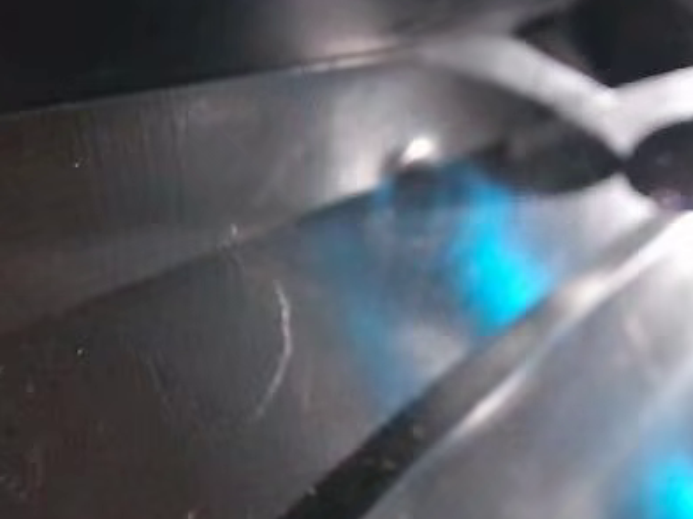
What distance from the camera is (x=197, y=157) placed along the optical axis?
7.7 centimetres

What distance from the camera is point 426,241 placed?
0.334 ft

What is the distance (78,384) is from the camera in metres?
0.075

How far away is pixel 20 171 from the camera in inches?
2.66

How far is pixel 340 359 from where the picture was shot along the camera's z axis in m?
0.094

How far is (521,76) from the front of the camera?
106mm

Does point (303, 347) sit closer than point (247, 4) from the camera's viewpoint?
No

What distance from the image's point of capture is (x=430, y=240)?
102 mm

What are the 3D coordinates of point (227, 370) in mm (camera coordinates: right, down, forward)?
(-17, 16, 84)

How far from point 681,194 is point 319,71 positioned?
0.087 meters

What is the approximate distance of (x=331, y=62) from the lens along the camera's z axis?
81 millimetres

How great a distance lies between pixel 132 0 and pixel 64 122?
1.9 centimetres

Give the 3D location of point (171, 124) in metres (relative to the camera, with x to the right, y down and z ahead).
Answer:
(-0.023, -0.018, 0.075)

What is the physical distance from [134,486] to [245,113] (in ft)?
0.171

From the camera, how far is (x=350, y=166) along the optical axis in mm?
90

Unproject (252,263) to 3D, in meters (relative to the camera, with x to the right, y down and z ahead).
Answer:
(-0.014, 0.000, 0.085)

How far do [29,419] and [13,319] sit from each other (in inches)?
0.48

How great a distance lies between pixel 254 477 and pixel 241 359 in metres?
0.019

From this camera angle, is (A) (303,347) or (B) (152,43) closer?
(B) (152,43)

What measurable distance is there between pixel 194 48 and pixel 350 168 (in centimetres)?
3.2
